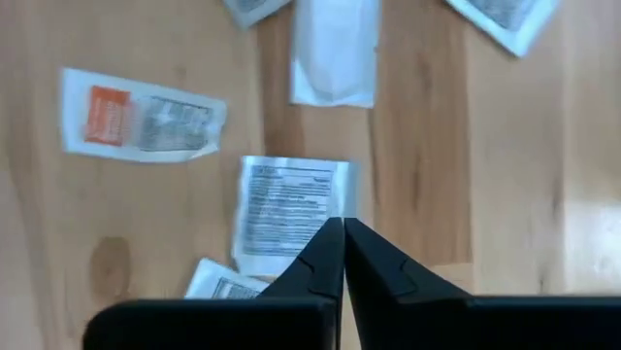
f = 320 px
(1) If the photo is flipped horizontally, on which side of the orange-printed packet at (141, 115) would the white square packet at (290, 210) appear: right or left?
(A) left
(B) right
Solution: A
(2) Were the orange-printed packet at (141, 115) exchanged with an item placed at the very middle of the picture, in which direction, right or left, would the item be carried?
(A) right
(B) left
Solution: B
